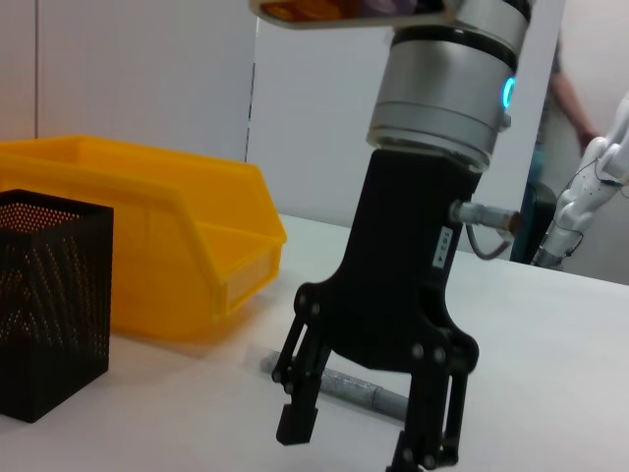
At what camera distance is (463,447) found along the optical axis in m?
0.36

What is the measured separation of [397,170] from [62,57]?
1.334ft

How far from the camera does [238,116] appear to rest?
86.5 cm

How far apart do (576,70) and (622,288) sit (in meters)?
1.87

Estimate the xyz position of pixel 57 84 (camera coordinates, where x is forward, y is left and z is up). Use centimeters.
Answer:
(53.7, 22.2, 13.7)

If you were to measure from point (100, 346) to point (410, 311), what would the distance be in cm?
22.3

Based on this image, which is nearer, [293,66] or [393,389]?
[393,389]

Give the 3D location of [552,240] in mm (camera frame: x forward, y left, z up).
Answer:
(1910, -775, -6)

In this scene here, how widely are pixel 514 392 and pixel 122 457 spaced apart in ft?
0.89

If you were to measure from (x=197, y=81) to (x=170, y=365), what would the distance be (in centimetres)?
43.8

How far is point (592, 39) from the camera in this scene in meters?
2.29

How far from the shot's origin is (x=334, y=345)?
0.26 m

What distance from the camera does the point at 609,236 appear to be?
2.44m

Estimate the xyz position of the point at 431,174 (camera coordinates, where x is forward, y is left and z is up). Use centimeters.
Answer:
(24.2, -5.0, 2.6)

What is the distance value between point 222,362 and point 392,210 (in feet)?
0.73

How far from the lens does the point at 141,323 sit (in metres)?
0.45

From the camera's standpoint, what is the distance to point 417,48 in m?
0.24

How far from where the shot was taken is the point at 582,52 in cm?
230.8

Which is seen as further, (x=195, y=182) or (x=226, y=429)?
(x=195, y=182)

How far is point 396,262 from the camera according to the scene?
248 mm

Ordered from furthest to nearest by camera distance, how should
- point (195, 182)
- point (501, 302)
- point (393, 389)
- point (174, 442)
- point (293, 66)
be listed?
point (293, 66), point (501, 302), point (195, 182), point (393, 389), point (174, 442)

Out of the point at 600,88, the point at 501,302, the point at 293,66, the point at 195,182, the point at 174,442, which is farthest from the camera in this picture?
the point at 600,88

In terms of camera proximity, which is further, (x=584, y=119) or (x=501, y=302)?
(x=584, y=119)
